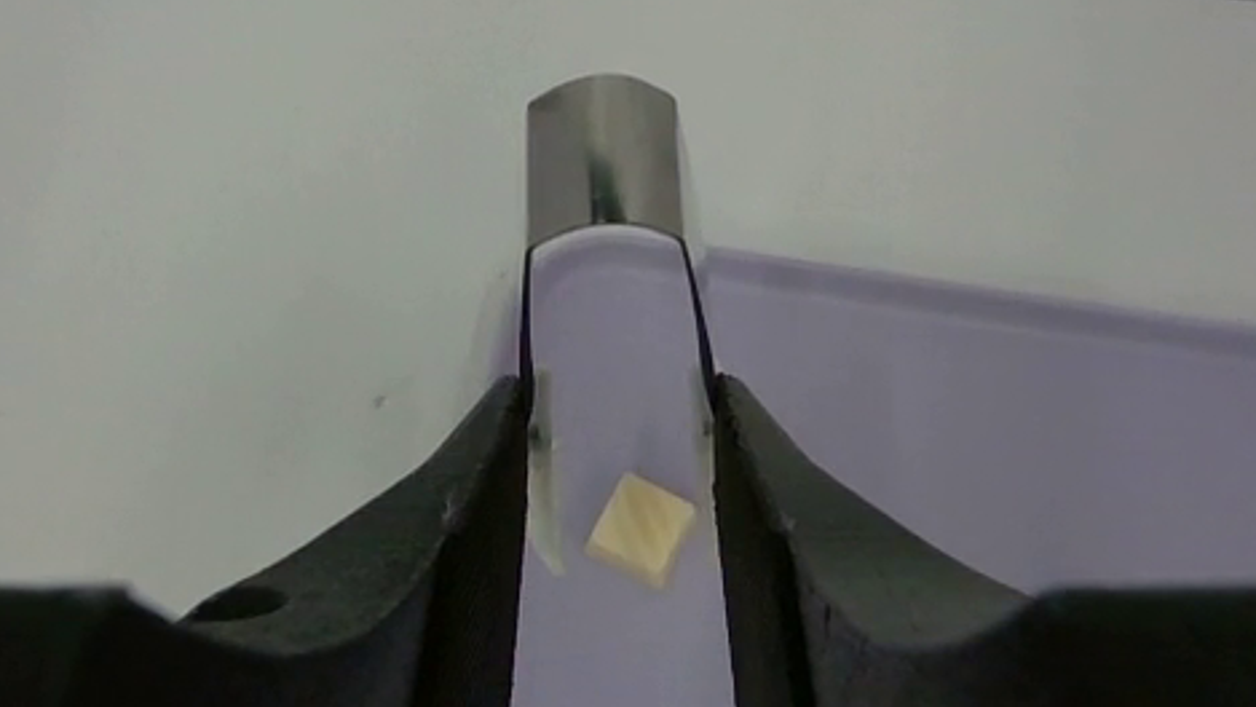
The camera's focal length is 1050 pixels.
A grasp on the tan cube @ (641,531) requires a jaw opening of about 2 cm.
